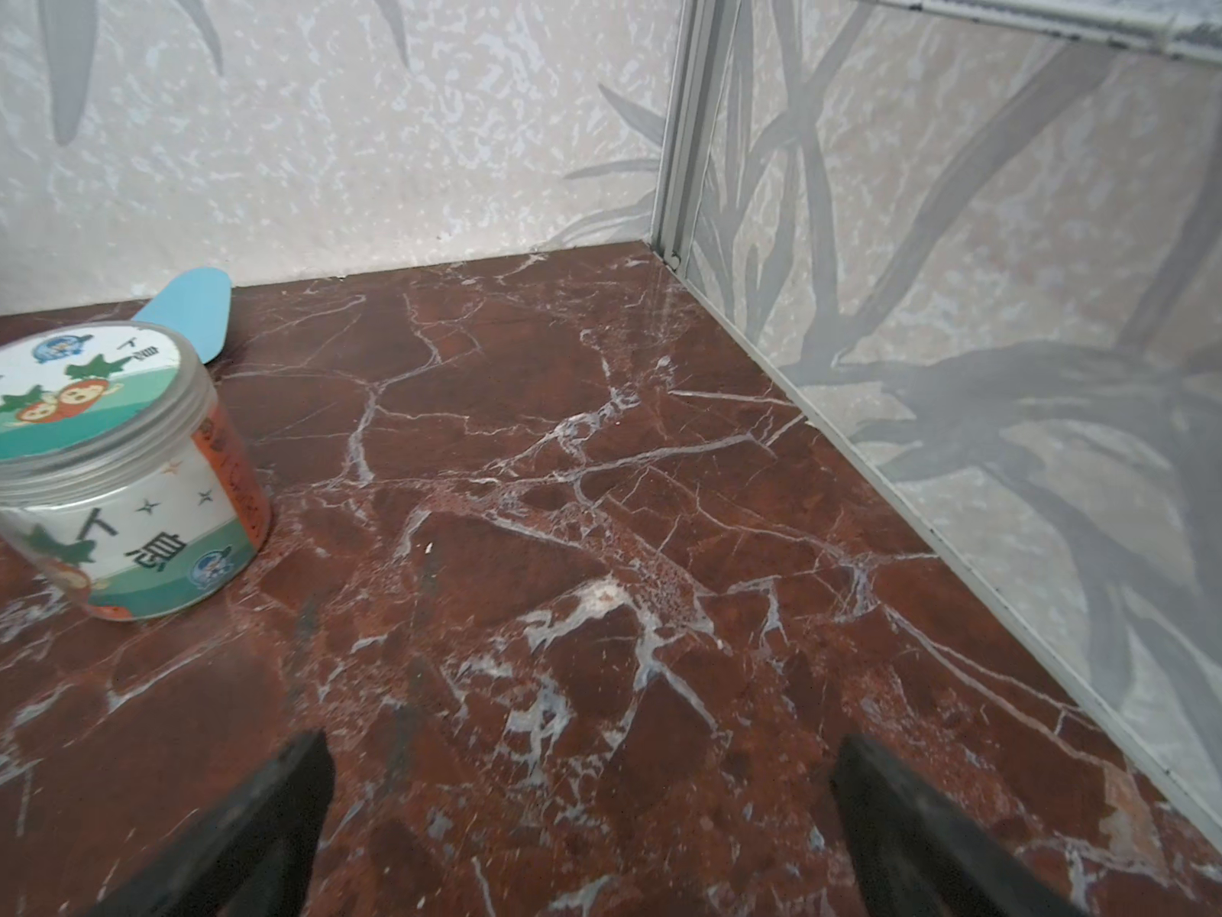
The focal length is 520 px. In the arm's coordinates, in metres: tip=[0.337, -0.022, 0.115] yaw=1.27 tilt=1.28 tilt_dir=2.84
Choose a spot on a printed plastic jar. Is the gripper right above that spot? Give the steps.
Printed plastic jar: at (78, 434)
Where the gripper would land: (562, 882)
Error right in the image ≈ -0.163 m
Error up in the image ≈ 0.098 m
Image right, in the arm's axes = (cos(yaw), sin(yaw)) = (cos(1.27), sin(1.27)) = (0.296, 0.955)
Image up, in the arm's axes = (-sin(yaw), cos(yaw)) = (-0.955, 0.296)
Move = error right × image right + error up × image up = -0.163 × (0.296, 0.955) + 0.098 × (-0.955, 0.296) = (-0.142, -0.127) m
New position = tip + move = (0.337, -0.022) + (-0.142, -0.127) = (0.195, -0.149) m
Distance to move = √((-0.142)² + (-0.127)²) = 0.191 m
Lined up (within 0.02 m)? 0.191 ≥ 0.02, so no
